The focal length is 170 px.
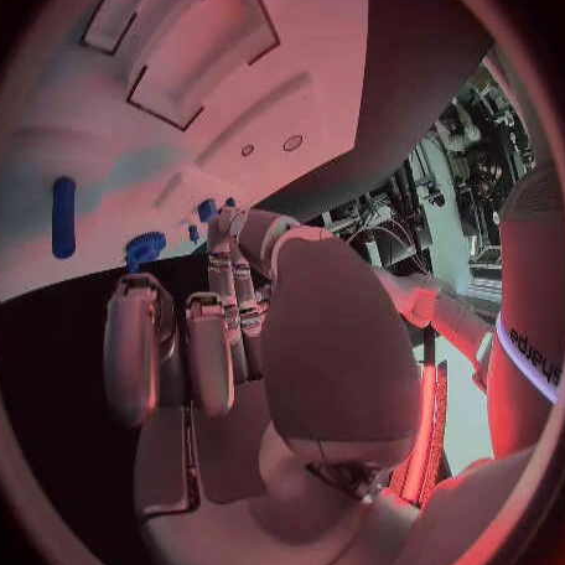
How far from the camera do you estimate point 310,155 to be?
0.641 feet

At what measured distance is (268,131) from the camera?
0.127 metres

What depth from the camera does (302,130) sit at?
0.143 meters

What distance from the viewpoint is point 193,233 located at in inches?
8.40

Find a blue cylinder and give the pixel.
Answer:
[62,214]

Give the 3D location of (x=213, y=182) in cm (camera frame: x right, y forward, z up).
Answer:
(-7.5, 16.1, 8.8)

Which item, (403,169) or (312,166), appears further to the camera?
(403,169)

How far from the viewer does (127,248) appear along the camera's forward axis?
0.169m

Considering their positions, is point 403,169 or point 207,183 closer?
point 207,183

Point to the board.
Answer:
(231, 71)

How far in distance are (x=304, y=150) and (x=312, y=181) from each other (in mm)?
124

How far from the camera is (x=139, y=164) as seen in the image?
0.277 ft

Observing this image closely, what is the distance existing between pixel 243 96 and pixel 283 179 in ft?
0.497

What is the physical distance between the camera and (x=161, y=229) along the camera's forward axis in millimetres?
191

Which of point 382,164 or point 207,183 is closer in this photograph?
point 207,183

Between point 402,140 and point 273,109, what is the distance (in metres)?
0.293

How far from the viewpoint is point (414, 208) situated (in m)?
0.495

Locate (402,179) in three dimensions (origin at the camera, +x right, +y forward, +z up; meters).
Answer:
(0.436, 0.472, 0.298)

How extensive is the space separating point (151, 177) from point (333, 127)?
19.2cm
